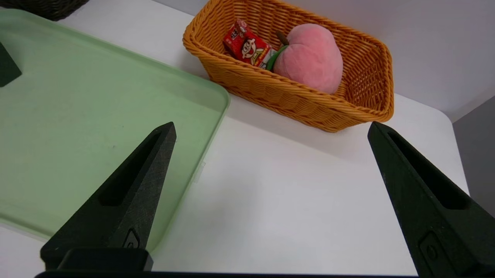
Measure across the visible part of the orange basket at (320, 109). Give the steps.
True size ≈ 29.0 cm
Opposite edges: (190, 23), (393, 101)
Size in the image = √((393 − 190)² + (101 − 23)²) = 217 px
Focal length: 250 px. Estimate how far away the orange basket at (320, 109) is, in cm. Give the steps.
Distance from the camera = focal length × true size / size in the image = 250 × 29.0 / 217 = 33.4 cm
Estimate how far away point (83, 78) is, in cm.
35.2
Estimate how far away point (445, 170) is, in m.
0.408
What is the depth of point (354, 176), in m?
0.360
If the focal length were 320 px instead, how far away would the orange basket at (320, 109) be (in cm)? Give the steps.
Distance from the camera = focal length × true size / size in the image = 320 × 29.0 / 217 = 42.8 cm
